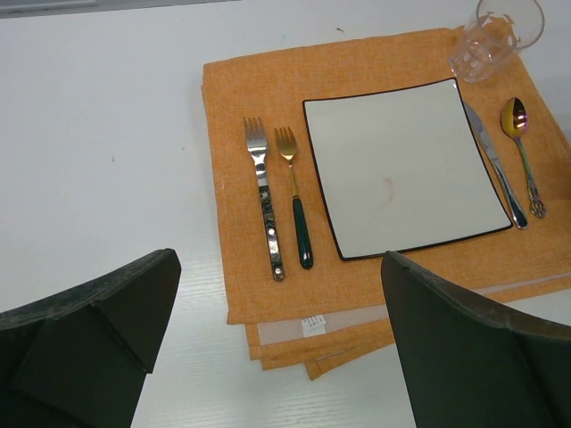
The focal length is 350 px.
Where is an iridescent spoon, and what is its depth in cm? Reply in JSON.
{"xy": [513, 121], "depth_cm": 46.4}
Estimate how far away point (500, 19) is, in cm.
43.4
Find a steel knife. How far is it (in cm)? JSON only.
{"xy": [507, 188], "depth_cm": 44.6}
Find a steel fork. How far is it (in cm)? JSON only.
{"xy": [262, 192], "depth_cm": 42.4}
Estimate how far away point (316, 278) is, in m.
0.404
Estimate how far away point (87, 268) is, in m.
0.412
